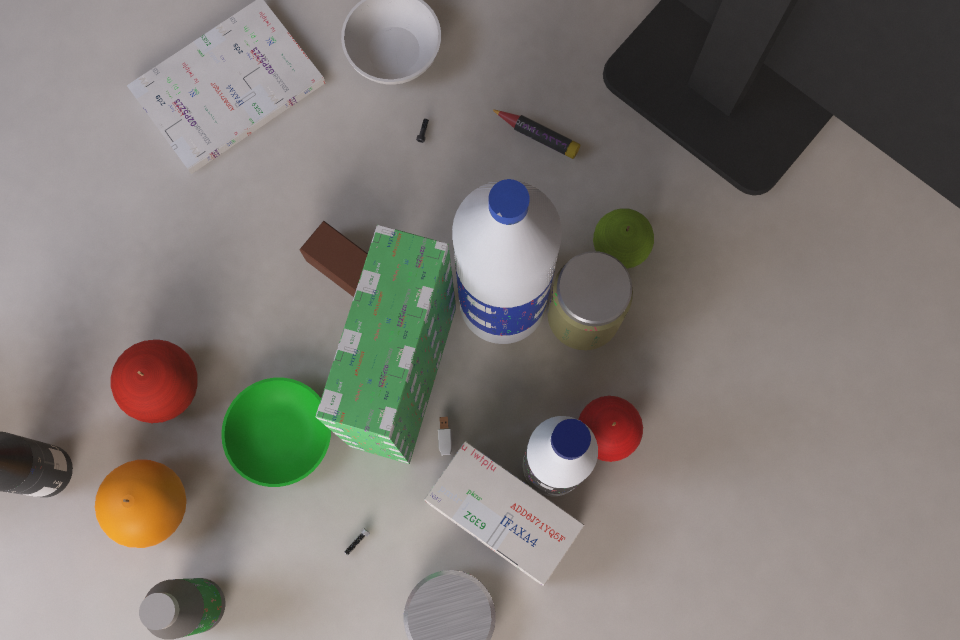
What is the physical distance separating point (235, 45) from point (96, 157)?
188mm

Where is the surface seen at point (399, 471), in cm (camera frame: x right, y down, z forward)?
(-7.9, 14.8, 103.8)

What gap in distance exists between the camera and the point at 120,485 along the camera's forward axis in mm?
964

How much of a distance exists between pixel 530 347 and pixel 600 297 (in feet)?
0.430

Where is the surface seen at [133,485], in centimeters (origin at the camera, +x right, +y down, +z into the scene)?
(-31.5, 15.0, 96.3)

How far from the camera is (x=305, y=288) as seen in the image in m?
1.080

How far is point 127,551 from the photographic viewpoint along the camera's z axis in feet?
3.353

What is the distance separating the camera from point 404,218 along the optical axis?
109.6 cm

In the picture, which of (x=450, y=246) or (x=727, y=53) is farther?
(x=450, y=246)

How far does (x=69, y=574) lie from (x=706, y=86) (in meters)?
0.797

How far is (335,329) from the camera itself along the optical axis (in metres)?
1.070

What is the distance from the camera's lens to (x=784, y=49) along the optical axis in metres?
0.992

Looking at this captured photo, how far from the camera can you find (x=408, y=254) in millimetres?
855

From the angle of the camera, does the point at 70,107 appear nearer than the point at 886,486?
No

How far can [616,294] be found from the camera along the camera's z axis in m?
0.958

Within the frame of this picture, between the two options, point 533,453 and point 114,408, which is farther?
point 114,408

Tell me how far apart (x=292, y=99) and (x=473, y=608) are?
0.551 meters

